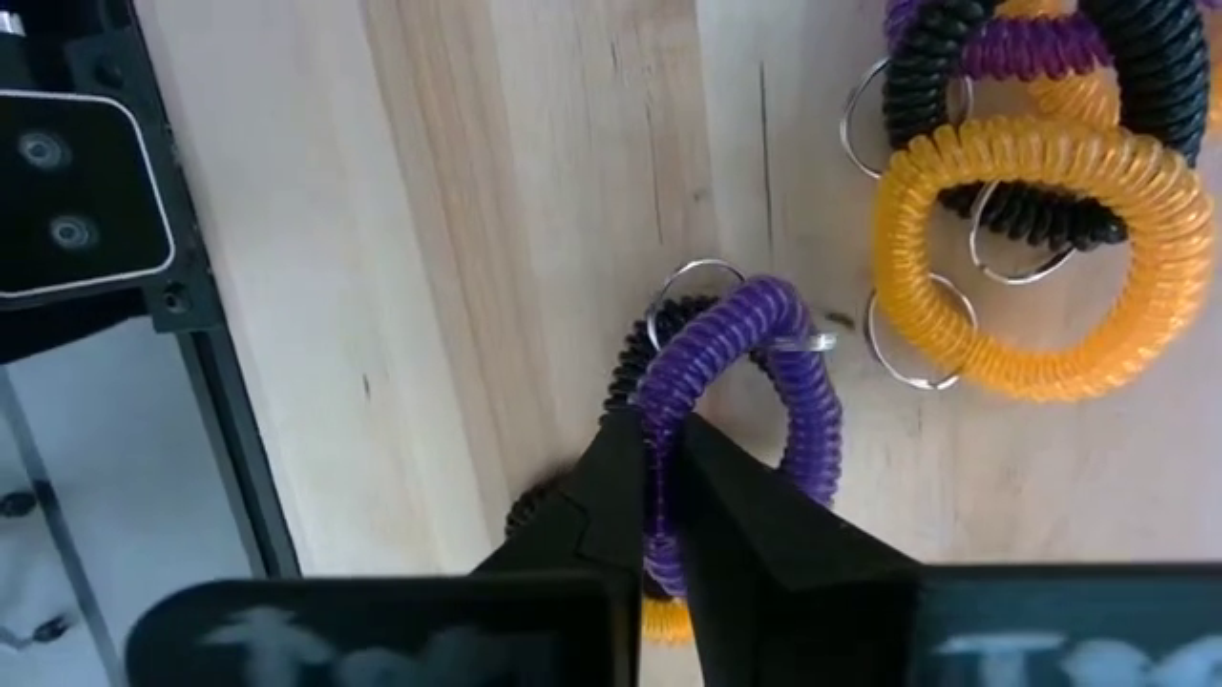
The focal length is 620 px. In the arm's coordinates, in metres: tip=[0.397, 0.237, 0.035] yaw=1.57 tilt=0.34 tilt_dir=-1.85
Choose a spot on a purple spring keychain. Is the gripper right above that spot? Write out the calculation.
Purple spring keychain: pixel (757, 317)
Going straight down, the gripper lands at: (706, 382)
Offset right in the picture ~ 0.012 m
Offset up in the picture ~ 0.022 m
Picture right, in the arm's axes = (cos(yaw), sin(yaw)) = (cos(1.57), sin(1.57)) = (0.001, 1.000)
Picture up, in the arm's axes = (-sin(yaw), cos(yaw)) = (-1.000, 0.001)
Move = offset right * picture right + offset up * picture up = 0.012 * (0.001, 1.000) + 0.022 * (-1.000, 0.001) = (-0.022, 0.012) m
New position = tip + move = (0.397, 0.237) + (-0.022, 0.012) = (0.375, 0.249) m
Length of the move = sqrt((-0.022)**2 + 0.012**2) = 0.025 m
Lined up (within 0.02 m)? 0.025 >= 0.02, so no
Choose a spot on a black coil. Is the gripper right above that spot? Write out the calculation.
Black coil: pixel (1156, 37)
Going straight down, the gripper lands at: (706, 382)
Offset right in the picture ~ 0.064 m
Offset up in the picture ~ 0.065 m
Picture right, in the arm's axes = (cos(yaw), sin(yaw)) = (cos(1.57), sin(1.57)) = (0.001, 1.000)
Picture up, in the arm's axes = (-sin(yaw), cos(yaw)) = (-1.000, 0.001)
Move = offset right * picture right + offset up * picture up = 0.064 * (0.001, 1.000) + 0.065 * (-1.000, 0.001) = (-0.065, 0.064) m
New position = tip + move = (0.397, 0.237) + (-0.065, 0.064) = (0.332, 0.301) m
Length of the move = sqrt((-0.065)**2 + 0.064**2) = 0.091 m
Lined up (within 0.02 m)? 0.091 >= 0.02, so no
